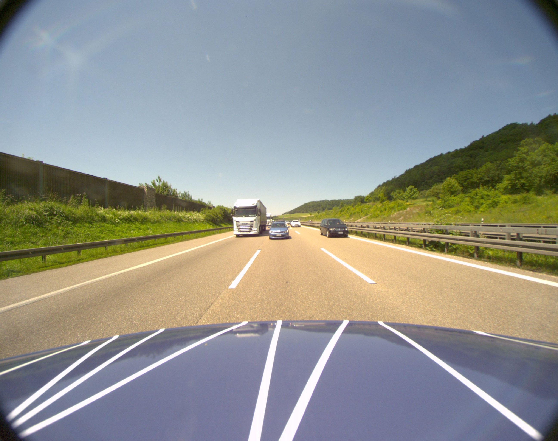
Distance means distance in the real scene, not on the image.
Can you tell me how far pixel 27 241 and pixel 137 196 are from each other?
13535 millimetres

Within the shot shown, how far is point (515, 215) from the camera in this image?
25.8 m

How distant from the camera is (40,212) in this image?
11.3 metres

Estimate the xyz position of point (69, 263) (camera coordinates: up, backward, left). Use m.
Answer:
(-1.68, -8.07, 8.66)

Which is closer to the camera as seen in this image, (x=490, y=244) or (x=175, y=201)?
(x=490, y=244)

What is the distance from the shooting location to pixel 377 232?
14440 millimetres

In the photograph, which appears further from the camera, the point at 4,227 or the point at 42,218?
the point at 42,218

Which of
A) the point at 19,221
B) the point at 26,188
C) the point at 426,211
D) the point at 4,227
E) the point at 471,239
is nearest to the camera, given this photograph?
the point at 471,239

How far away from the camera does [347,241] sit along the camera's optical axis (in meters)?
14.5

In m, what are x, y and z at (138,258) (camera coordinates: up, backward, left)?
(-1.75, -9.52, 6.86)

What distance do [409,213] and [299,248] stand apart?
5006cm

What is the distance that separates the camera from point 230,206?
177 ft

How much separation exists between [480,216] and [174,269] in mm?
41071

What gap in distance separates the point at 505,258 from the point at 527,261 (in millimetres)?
585

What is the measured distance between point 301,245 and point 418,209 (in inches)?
1781

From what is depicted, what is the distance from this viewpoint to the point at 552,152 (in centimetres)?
3778

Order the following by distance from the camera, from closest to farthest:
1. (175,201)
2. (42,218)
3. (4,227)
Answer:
(4,227) → (42,218) → (175,201)

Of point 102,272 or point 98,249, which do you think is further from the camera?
point 98,249

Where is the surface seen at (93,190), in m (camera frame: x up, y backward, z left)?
(2.77, -16.71, 15.89)

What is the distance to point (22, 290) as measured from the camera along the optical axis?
529 centimetres

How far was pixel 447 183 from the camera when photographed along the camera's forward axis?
4368cm

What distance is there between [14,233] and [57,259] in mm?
3981

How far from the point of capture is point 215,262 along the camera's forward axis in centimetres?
820
